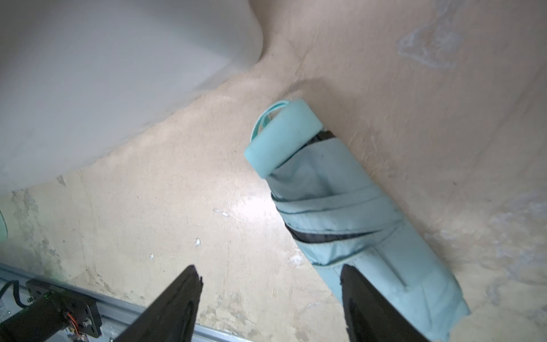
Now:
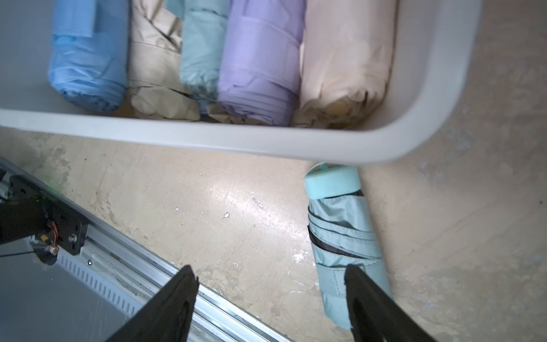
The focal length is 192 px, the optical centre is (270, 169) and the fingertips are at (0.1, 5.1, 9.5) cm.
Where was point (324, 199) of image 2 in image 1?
[277, 170]
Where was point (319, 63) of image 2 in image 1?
out of view
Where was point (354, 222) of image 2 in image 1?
[332, 184]
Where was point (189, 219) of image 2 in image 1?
[167, 261]
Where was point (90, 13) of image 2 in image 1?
out of view
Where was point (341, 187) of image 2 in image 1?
[288, 141]
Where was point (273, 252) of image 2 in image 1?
[266, 265]
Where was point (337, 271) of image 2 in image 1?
[337, 267]
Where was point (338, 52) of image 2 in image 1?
out of view
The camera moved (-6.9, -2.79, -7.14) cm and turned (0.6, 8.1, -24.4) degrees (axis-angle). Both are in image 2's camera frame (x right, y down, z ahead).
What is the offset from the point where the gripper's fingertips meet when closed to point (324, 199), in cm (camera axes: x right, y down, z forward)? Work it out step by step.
In image 1: (277, 170)
Lens distortion: small
Without the rotation = (277, 170) rotated by (-0.6, -8.1, 24.4) degrees = (249, 169)
Parallax in x = 249 - 324 = -75 px
Pixels from centre = 249 - 270 = -21 px
Depth = (focal length * move right - pixels from centre * move ahead) / parallax = (192 * (-6.9) - (-21) * (-7.14)) / (-75) = (-1324.8 - 149.94) / (-75) = -1474.74 / (-75) = 19.7 cm
Right of the camera: about 5.5 cm
Down from the camera: about 2.8 cm
From the fingertips = (right, down, depth) - fingertips = (5.5, 2.8, 19.7) - (0.1, 5.1, 9.5) = (5.4, -2.3, 10.2) cm
Between the fingers? no
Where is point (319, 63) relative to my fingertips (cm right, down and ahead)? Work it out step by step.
In image 1: out of view, so can't triangulate
Estimated depth: about 11.0 cm
Right of the camera: about 2.8 cm
Down from the camera: about -5.7 cm
From the fingertips = (right, down, depth) - fingertips = (2.8, -5.7, 11.0) - (0.1, 5.1, 9.5) = (2.7, -10.8, 1.5) cm
Between the fingers? no
